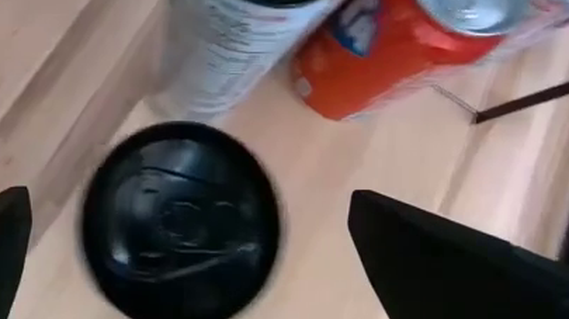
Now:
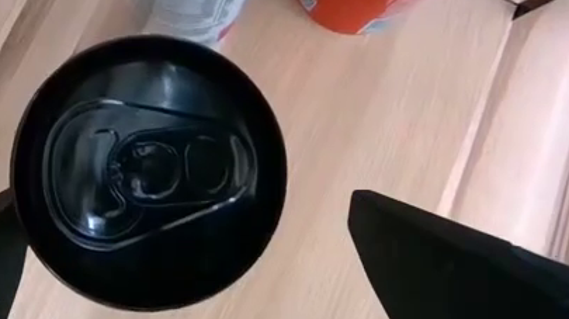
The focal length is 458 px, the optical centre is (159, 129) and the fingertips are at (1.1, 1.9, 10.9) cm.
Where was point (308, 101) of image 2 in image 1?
[300, 171]
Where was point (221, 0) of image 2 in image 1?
[237, 85]
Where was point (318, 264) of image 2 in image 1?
[292, 313]
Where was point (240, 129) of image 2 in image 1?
[250, 200]
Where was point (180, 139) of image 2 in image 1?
[206, 203]
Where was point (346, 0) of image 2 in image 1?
[336, 93]
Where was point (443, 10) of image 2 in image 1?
[415, 109]
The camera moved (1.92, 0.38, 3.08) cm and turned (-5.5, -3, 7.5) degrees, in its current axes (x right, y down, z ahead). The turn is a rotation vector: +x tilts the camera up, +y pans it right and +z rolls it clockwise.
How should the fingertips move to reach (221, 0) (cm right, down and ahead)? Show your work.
Same point in image 1: (237, 85)
Lens distortion: small
Without the rotation = (237, 85) rotated by (5.5, 3, -7.5) degrees = (254, 28)
Shift in x = 254 − 221 = 33 px
Pixels from centre = 254 − 159 = 95 px
Depth = (focal length × move right − pixels from centre × move ahead) ÷ shift = (458 × 1.92 − 95 × 3.08) ÷ 33 = (879.36 − 292.6) ÷ 33 = 586.76 ÷ 33 = 17.8 cm
Right of the camera = (x − centre x) × depth ÷ focal length = (221 − 159) × 17.8 ÷ 458 = 2.4 cm
Down from the camera = (y − centre y) × depth ÷ focal length = (0 − 129) × 17.8 ÷ 458 = -5.0 cm
From the fingertips = (right, down, depth) − fingertips = (2.4, -5.0, 17.8) − (1.1, 1.9, 10.9) = (1.3, -6.9, 6.9) cm
Is that point where the fingertips would close? no
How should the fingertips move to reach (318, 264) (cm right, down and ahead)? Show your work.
Same point in image 1: (292, 313)
Lens distortion: small, but the point shifts too little to triangulate reliably
Depth ≈ 24.2 cm
Right of the camera = (x − centre x) × depth ÷ focal length = (318 − 159) × 24.2 ÷ 458 = 8.4 cm
Down from the camera = (y − centre y) × depth ÷ focal length = (264 − 129) × 24.2 ÷ 458 = 7.1 cm
From the fingertips = (right, down, depth) − fingertips = (8.4, 7.1, 24.2) − (1.1, 1.9, 10.9) = (7.3, 5.2, 13.3) cm
Is that point where the fingertips would close? no
